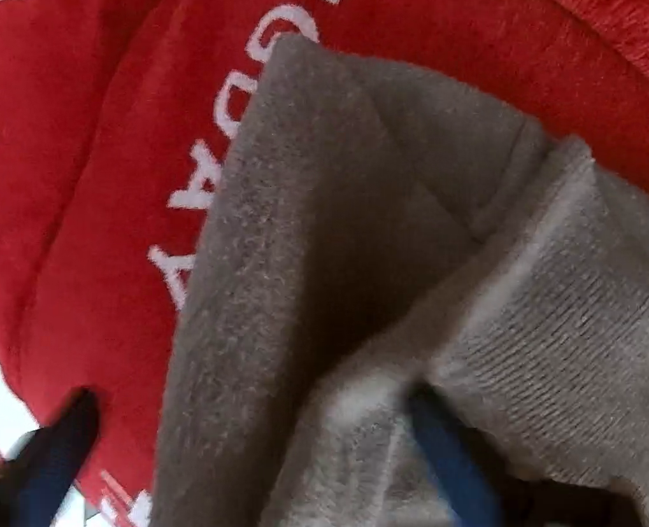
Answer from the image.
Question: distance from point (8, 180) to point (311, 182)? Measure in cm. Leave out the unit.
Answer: 25.3

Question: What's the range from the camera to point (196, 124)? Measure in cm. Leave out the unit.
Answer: 16.1

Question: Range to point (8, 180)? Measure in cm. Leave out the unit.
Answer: 21.8

